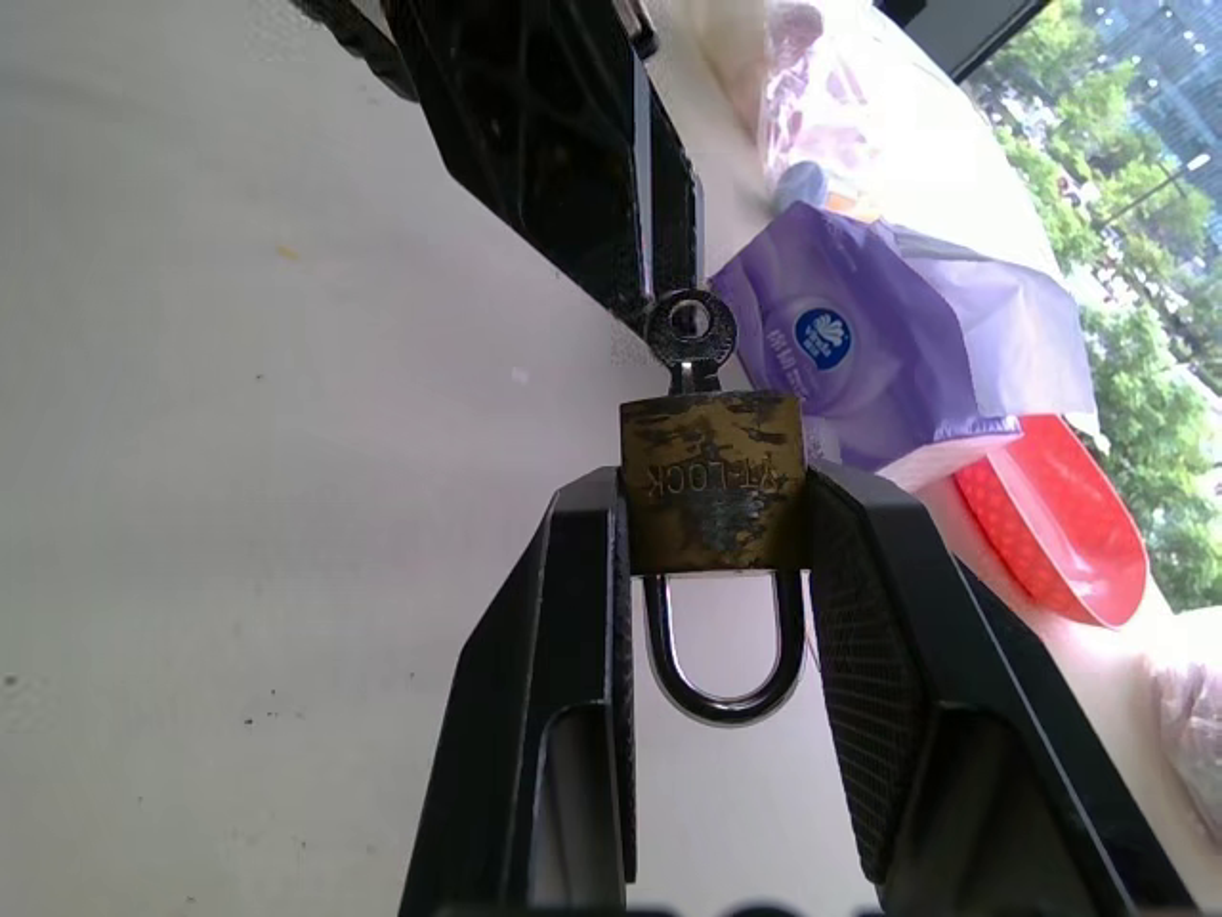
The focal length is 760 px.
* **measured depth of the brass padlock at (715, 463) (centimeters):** 9.5
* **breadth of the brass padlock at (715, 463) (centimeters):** 2.2
